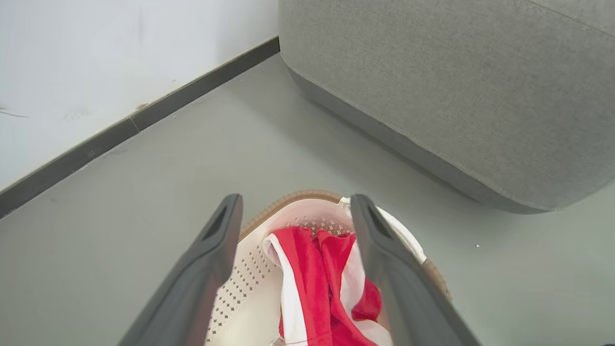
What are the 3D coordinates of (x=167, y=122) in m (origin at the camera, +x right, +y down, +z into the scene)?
(-0.348, -0.124, 0.668)

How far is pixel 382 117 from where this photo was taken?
0.496 metres

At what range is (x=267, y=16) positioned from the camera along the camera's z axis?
739 millimetres

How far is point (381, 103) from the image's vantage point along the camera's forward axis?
472mm

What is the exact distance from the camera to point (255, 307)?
0.417 meters

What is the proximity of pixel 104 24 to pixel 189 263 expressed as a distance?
60.6 cm

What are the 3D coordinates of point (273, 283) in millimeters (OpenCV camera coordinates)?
(-55, 181, 438)

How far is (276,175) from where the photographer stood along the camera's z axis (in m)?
0.584

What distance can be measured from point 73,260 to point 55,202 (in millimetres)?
155

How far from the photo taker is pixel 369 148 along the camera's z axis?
62.7 centimetres

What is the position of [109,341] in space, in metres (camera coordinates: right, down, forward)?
(-0.311, 0.265, 0.397)

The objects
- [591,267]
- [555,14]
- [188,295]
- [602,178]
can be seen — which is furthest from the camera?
[591,267]

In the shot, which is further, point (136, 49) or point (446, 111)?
point (136, 49)

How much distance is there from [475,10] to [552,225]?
18.09 inches

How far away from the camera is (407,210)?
53.7 centimetres

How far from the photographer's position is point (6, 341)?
0.384 m

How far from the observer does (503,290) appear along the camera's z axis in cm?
45.3

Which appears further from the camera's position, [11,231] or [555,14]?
[11,231]

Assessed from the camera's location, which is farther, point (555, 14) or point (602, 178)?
point (602, 178)

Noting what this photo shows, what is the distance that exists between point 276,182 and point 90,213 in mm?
377

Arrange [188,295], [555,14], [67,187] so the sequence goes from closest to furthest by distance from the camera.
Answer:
1. [188,295]
2. [555,14]
3. [67,187]

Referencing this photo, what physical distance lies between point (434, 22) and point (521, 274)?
447 millimetres

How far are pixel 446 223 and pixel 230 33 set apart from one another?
0.663m
